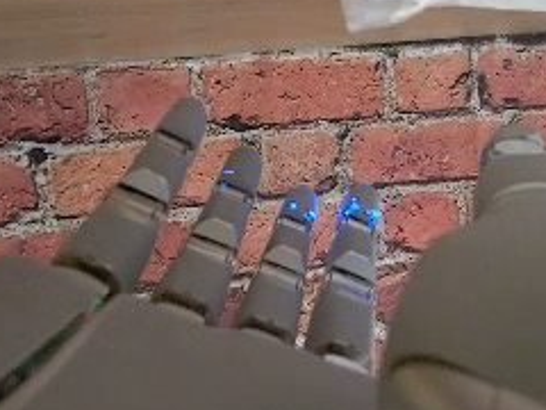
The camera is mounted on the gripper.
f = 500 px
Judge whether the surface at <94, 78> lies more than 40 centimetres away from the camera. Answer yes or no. Yes
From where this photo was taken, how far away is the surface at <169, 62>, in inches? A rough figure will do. 20 inches
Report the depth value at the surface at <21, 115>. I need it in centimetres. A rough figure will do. 49 centimetres
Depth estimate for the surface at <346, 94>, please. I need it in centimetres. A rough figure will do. 52 centimetres
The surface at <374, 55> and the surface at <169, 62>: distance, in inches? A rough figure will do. 8 inches
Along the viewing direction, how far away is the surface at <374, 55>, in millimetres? 526 millimetres
